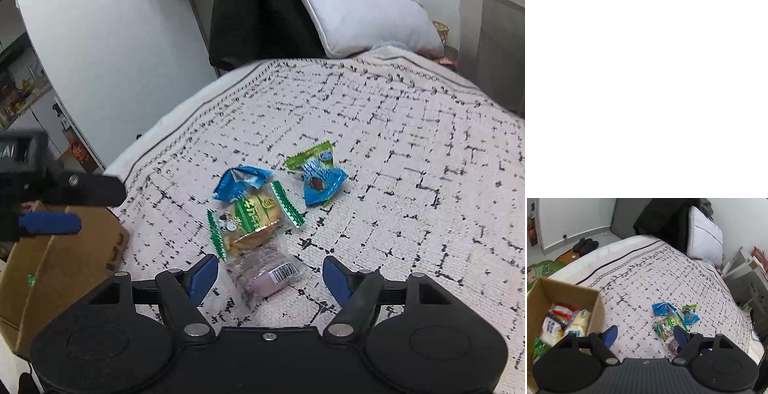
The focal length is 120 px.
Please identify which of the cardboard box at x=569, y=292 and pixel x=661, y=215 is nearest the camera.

The cardboard box at x=569, y=292

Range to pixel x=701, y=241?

Around 0.477 m

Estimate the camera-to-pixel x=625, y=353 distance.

Around 0.221 m

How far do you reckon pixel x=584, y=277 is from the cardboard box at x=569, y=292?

Around 0.125 m

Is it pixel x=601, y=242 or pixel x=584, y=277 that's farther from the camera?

Pixel x=601, y=242

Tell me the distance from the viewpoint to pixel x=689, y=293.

Around 0.377 m

